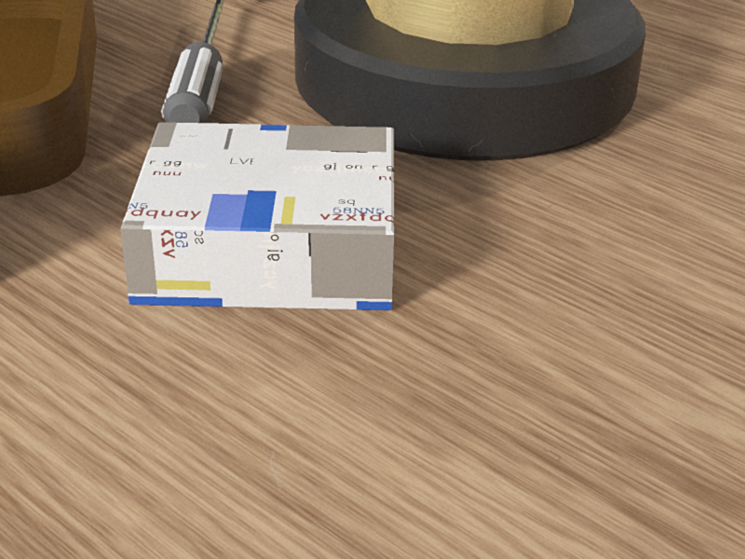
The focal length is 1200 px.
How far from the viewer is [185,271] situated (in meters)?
0.354

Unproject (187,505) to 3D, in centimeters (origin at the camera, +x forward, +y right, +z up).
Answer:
(29.2, -4.5, -5.5)

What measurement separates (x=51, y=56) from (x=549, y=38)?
0.209 metres

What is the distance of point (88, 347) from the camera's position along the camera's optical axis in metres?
0.344

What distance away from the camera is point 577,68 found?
0.431 meters

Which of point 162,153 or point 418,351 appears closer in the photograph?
point 418,351

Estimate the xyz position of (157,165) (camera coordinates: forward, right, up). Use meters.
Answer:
(0.376, -0.067, 0.036)

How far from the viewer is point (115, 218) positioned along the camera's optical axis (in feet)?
1.324

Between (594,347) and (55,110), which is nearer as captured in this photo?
(594,347)

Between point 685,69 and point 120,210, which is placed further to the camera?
point 685,69

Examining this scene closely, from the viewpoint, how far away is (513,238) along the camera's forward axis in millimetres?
398

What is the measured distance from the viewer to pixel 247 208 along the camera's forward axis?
355 mm

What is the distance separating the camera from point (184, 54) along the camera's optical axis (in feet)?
1.559

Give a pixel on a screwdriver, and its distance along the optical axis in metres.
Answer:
(196,78), 0.454 metres

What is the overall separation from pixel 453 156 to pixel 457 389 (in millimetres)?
131

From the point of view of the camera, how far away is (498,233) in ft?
1.313

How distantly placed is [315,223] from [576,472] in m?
0.105

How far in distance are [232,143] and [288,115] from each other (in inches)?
3.33
